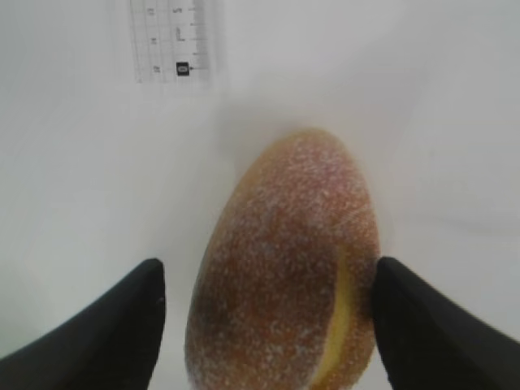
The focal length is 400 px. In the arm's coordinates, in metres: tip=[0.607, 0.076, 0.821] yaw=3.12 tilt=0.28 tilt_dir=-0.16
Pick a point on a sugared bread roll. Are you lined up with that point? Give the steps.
Sugared bread roll: pixel (285, 268)
Where the gripper would land: (268, 287)
Offset right in the image ≈ 0.006 m
Offset up in the image ≈ 0.011 m
Image right, in the arm's axes = (cos(yaw), sin(yaw)) = (cos(3.12), sin(3.12)) = (-1.000, 0.022)
Image up, in the arm's axes = (-sin(yaw), cos(yaw)) = (-0.022, -1.000)
Move = offset right × image right + offset up × image up = 0.006 × (-1.000, 0.022) + 0.011 × (-0.022, -1.000) = (-0.006, -0.011) m
Goal = tip + move = (0.607, 0.076) + (-0.006, -0.011) = (0.601, 0.065) m
Distance to move = √((-0.006)² + (-0.011)²) = 0.013 m
Lined up (within 0.02 m)? 0.013 < 0.02, so yes
